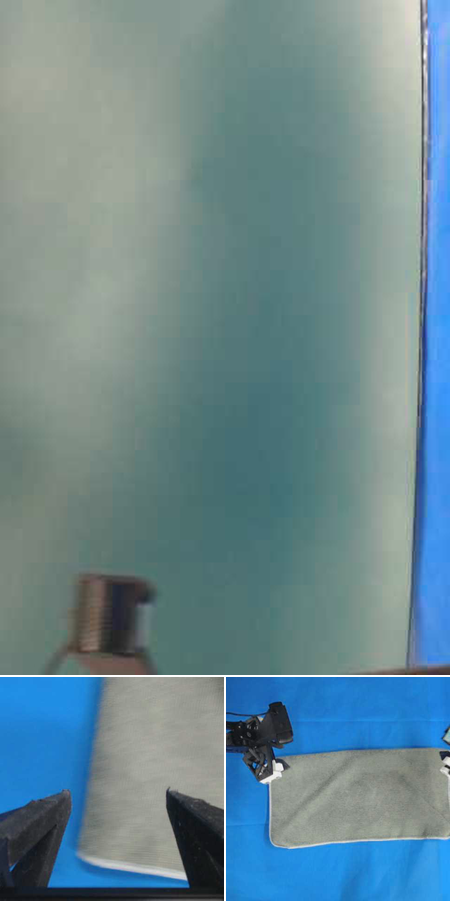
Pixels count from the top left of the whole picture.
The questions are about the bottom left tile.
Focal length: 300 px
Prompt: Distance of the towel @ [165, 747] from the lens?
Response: I'd say 0.208 m.

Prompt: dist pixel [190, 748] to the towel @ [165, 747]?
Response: approx 0.019 m

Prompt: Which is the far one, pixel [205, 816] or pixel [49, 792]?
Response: pixel [49, 792]

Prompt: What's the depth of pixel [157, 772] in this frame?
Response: I'd estimate 0.204 m.

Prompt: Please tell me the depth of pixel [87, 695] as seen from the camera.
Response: That's 0.203 m.

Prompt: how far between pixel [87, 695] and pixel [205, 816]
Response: Approximately 0.134 m.

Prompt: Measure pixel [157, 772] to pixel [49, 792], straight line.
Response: It comes to 0.074 m.

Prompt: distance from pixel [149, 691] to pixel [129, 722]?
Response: Best guess: 0.027 m.

